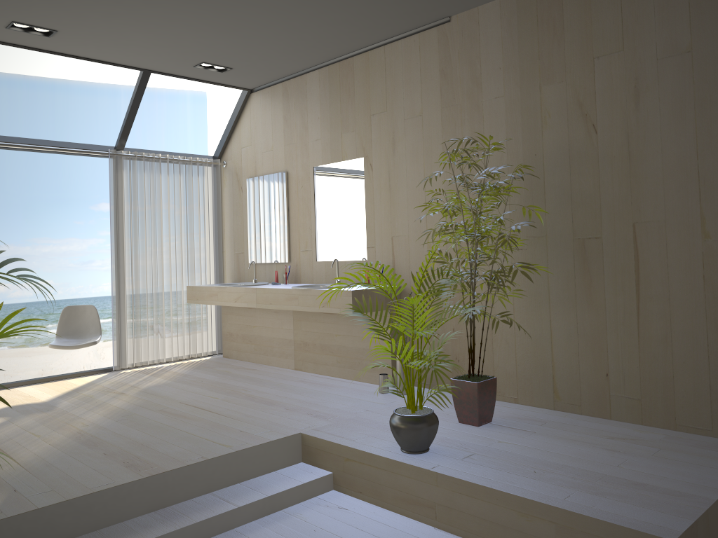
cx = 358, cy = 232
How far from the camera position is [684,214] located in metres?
3.41

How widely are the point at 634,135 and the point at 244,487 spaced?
9.62ft

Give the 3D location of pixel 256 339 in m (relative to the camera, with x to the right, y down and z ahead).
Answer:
(-1.00, 1.05, 6.06)

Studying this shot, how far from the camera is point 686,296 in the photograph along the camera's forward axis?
340 cm

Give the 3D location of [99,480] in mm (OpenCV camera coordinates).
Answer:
(-1235, 1189, 2959)

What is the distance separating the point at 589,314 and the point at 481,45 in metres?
1.97

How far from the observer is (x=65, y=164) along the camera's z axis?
15070 millimetres

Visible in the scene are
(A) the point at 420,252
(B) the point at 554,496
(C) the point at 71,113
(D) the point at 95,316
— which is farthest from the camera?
(C) the point at 71,113

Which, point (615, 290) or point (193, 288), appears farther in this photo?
point (193, 288)

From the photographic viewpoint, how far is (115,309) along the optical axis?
5.82 metres

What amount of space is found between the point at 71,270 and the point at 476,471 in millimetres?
14265

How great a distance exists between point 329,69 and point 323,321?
222 cm

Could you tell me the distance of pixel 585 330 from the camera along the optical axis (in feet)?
12.5

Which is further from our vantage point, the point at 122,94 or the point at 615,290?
the point at 122,94

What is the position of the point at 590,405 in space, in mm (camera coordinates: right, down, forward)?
(1415, 1065, 3791)

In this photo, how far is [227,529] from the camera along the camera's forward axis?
117 inches

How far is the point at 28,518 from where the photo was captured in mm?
2614

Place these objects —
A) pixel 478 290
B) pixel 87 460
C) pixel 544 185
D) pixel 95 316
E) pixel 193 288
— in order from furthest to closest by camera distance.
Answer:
pixel 193 288
pixel 95 316
pixel 478 290
pixel 544 185
pixel 87 460

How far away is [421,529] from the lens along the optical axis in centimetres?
292

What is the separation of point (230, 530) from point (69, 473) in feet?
2.82

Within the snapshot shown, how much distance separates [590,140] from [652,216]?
1.97ft

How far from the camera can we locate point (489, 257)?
11.3 ft

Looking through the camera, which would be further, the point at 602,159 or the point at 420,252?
the point at 420,252
